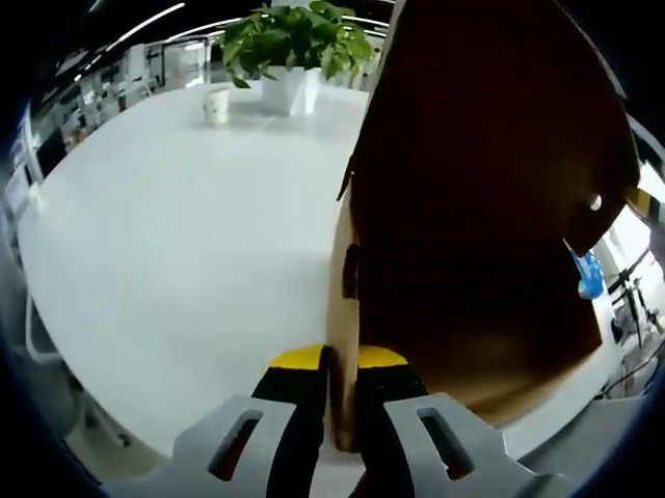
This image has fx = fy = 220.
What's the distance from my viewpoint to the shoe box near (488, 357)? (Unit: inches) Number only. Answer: 6.1
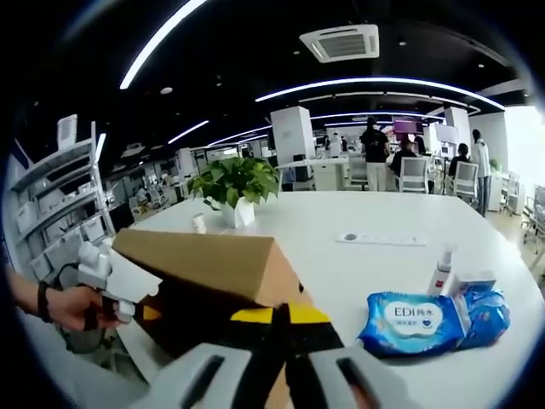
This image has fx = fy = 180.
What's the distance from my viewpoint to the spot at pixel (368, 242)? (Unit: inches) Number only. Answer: 19.1
